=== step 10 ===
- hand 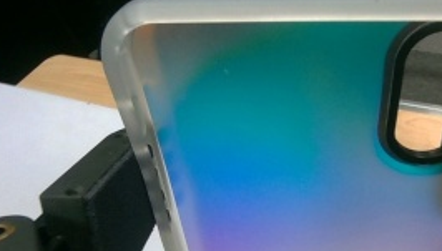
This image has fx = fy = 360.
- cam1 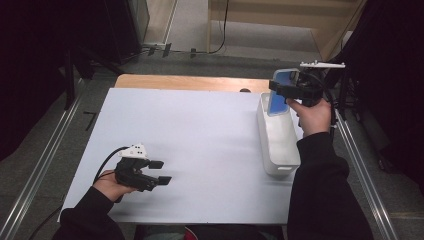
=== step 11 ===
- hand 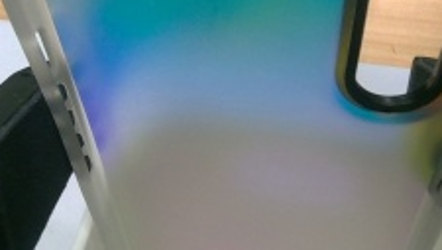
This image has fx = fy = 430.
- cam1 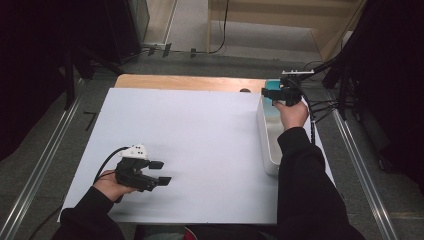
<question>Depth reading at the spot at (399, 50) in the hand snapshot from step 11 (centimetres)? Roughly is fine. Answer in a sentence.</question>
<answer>I'd estimate 26 cm.</answer>
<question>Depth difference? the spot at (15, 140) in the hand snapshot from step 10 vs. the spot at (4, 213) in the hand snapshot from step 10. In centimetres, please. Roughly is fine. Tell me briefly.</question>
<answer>Estimated 8 cm.</answer>
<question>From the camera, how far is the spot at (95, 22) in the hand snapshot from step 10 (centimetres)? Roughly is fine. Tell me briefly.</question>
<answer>Maybe 161 cm.</answer>
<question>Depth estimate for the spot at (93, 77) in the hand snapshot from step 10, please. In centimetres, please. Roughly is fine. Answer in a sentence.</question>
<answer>I'd estimate 61 cm.</answer>
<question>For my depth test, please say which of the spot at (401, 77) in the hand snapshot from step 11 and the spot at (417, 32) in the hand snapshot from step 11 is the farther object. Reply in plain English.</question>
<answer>Looks like the spot at (417, 32) in the hand snapshot from step 11.</answer>
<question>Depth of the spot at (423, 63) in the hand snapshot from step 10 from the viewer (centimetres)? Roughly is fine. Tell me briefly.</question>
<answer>137 cm or so.</answer>
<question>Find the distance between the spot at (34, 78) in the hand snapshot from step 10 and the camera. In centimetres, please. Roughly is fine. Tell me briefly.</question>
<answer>65 cm, roughly.</answer>
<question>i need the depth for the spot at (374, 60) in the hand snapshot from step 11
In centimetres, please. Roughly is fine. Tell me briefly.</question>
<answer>Somewhere near 26 cm.</answer>
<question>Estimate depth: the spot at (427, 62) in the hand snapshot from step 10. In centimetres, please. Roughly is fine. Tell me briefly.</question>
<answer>137 cm or so.</answer>
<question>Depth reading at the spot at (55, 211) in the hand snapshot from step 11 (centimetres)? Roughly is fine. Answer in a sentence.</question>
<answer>It's roughly 21 cm from the lens.</answer>
